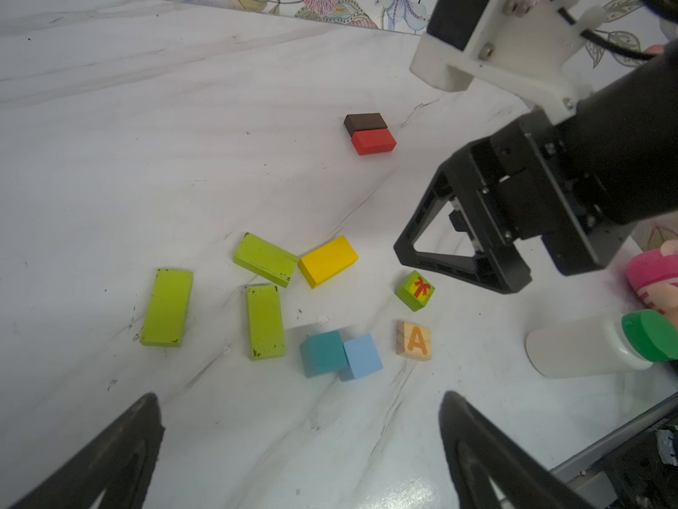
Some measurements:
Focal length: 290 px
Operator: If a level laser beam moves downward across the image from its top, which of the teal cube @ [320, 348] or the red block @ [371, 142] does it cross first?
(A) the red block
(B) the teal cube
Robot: (A)
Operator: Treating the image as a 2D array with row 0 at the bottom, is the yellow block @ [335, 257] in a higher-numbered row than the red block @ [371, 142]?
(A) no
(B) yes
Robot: (A)
